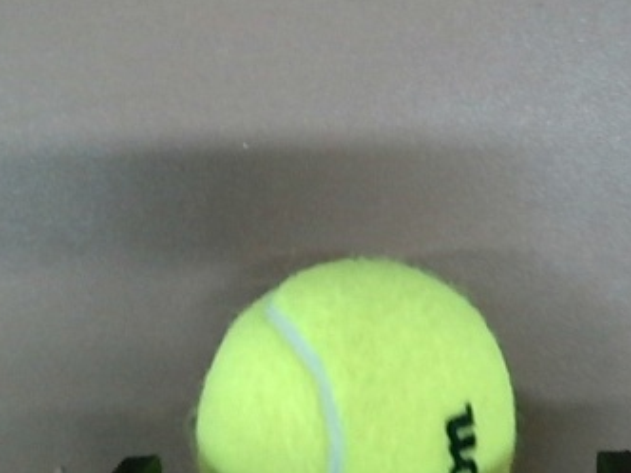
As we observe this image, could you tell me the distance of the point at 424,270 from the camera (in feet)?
0.62

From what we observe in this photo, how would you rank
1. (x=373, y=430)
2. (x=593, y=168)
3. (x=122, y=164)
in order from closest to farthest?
(x=373, y=430) < (x=593, y=168) < (x=122, y=164)

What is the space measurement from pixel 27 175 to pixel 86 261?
1.07 inches

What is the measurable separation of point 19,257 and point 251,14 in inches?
3.48

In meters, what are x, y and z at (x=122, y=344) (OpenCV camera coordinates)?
(-0.050, 0.028, 0.204)

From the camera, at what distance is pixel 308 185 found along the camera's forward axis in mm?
192

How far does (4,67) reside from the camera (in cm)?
20.3

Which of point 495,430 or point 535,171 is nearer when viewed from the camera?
point 495,430

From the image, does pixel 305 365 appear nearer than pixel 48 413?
Yes

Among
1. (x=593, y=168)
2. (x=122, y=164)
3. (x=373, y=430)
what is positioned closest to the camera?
(x=373, y=430)

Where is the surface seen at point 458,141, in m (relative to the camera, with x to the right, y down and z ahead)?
(0.037, -0.024, 0.185)

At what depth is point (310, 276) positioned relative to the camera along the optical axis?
15.6 centimetres

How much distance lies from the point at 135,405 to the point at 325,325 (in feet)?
0.28

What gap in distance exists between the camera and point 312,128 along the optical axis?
0.625ft

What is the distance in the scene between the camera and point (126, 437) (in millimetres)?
206

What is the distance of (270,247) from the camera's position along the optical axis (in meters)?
0.20

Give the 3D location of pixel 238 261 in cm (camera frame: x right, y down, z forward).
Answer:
(-1.9, 0.6, 19.7)

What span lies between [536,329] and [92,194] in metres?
0.12

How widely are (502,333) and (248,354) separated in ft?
0.24

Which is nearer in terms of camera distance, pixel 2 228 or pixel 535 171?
pixel 535 171

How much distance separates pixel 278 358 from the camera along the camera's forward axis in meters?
0.14

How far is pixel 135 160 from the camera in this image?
7.85 inches
